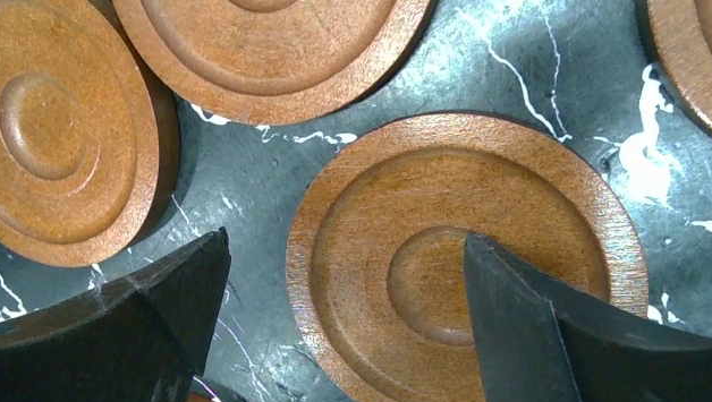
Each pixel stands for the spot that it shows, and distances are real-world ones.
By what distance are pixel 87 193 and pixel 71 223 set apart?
0.016 meters

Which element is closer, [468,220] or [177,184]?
[468,220]

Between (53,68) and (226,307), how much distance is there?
0.349 ft

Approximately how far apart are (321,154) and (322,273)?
40 millimetres

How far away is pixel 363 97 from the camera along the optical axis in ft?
0.494

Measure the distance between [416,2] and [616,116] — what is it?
64 mm

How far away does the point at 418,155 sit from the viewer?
0.145m

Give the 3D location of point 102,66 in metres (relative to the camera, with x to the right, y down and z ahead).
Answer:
(-0.087, -0.046, 0.168)

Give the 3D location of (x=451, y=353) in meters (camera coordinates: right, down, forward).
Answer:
(0.031, 0.050, 0.160)

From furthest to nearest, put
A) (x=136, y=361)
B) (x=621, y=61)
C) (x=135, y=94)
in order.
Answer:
(x=135, y=94) > (x=621, y=61) > (x=136, y=361)

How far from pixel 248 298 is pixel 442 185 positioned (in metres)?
0.088

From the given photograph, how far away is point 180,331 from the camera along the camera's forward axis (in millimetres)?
113

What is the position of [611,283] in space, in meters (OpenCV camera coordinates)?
(0.071, 0.023, 0.135)

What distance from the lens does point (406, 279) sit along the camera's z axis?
0.160 metres

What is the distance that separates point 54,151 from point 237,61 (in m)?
0.086

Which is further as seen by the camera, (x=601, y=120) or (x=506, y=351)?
(x=601, y=120)

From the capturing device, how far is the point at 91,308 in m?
0.089

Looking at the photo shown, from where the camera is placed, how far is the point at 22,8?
0.171 metres

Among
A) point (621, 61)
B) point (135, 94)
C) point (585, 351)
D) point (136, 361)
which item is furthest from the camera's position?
point (135, 94)

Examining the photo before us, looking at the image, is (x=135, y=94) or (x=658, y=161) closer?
(x=658, y=161)

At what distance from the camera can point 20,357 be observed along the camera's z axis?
0.062 meters

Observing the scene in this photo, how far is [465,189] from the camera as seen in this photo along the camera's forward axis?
145 mm

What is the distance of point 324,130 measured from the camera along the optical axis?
0.160 meters
